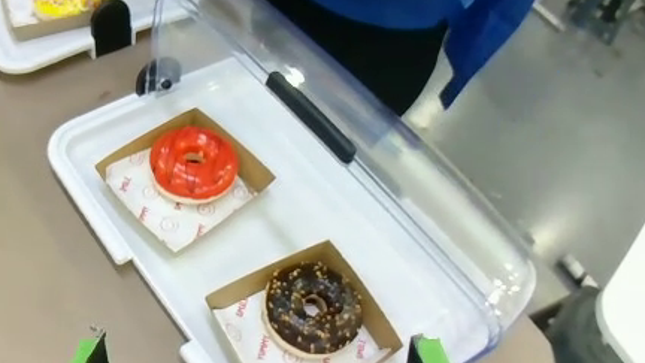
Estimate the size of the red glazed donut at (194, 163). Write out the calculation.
Actual span ~ 8.9 cm
Edge pixels: (154, 178), (235, 151)
Span in the image = sqrt((235 - 154)**2 + (178 - 151)**2) = 85 px
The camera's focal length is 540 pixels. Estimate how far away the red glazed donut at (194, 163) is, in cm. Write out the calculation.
Depth = focal length * actual span / span in the image = 540 * 8.9 / 85 = 56.5 cm
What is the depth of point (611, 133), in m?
2.30
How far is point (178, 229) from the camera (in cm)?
53.8
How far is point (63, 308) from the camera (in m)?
0.48
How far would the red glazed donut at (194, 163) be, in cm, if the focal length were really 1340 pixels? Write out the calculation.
Depth = focal length * actual span / span in the image = 1340 * 8.9 / 85 = 140.3 cm
